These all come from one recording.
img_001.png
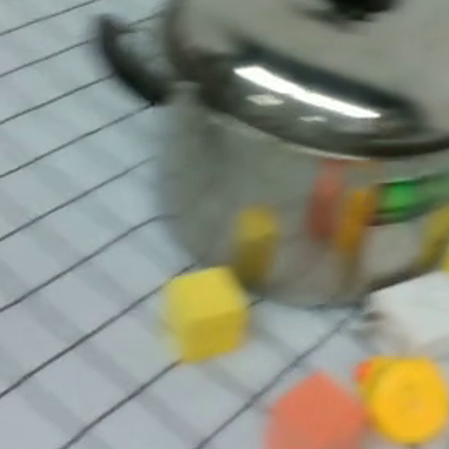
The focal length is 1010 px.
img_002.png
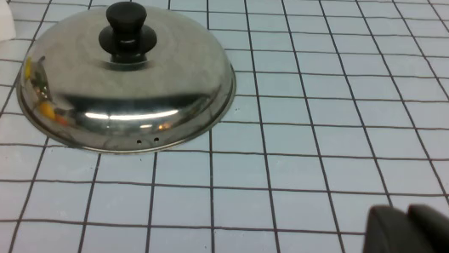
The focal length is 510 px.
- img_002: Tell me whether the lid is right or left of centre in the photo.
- Left.
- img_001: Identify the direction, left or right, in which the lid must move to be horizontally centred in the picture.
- Left.
